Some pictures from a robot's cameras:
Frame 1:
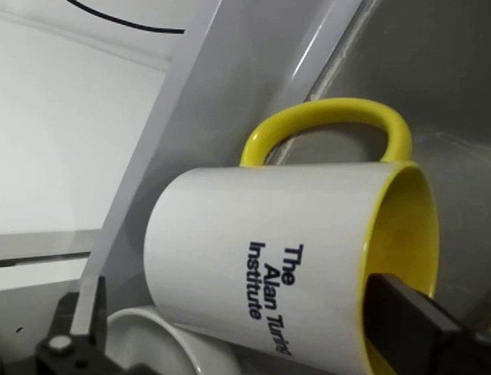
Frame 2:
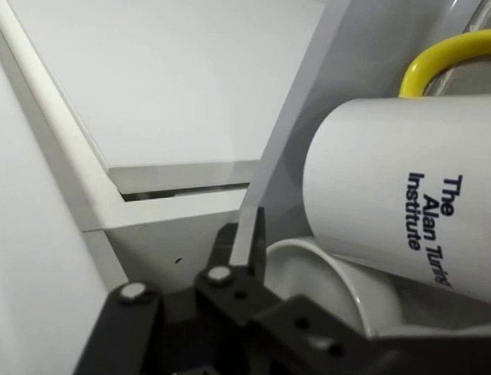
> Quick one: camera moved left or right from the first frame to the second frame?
Left.
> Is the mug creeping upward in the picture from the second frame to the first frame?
No.
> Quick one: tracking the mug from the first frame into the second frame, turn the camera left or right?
Right.
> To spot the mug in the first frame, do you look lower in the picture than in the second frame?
Yes.
